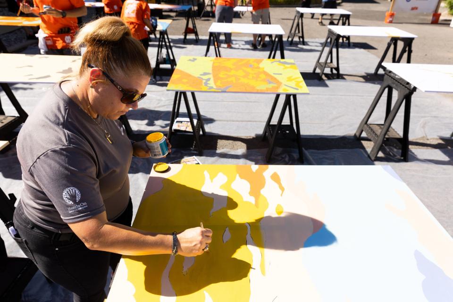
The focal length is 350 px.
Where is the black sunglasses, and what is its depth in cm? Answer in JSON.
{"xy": [125, 93], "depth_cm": 78.8}
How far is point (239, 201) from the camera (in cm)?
106.5
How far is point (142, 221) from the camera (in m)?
0.98
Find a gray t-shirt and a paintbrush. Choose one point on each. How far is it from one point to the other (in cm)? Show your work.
Gray t-shirt: at (71, 163), depth: about 71.0 cm
Paintbrush: at (207, 245), depth: about 88.5 cm
Gap across the image: about 34.2 cm
Depth gap = 88.5 - 71.0 = 17.5 cm
Distance = sqrt(gap across the image^2 + depth gap^2) = sqrt(34.2^2 + 17.5^2) = 38.4 cm
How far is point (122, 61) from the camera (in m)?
0.75
